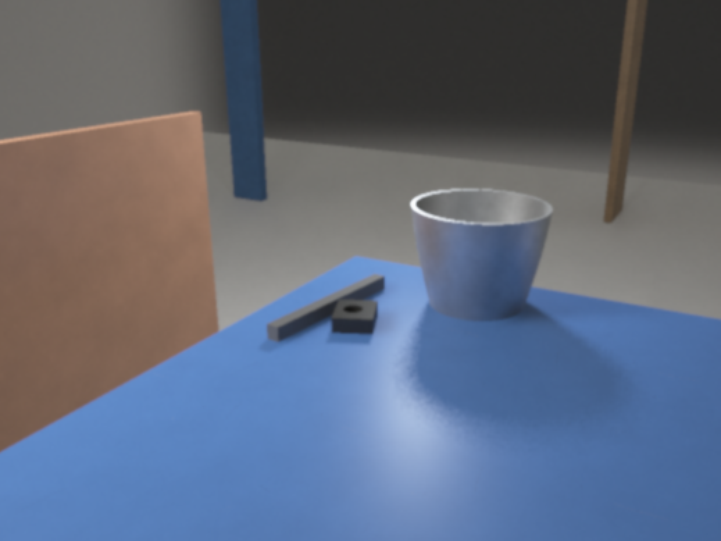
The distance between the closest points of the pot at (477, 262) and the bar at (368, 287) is 7.4 cm.
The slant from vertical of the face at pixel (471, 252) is 9°.
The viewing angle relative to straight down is 71°.
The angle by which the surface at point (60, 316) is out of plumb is 0°.
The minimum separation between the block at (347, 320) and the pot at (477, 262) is 8.1 cm.
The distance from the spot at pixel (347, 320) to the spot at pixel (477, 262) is 19.9 cm.
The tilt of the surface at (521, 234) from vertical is 7°.
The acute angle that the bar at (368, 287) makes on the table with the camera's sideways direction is 53°.
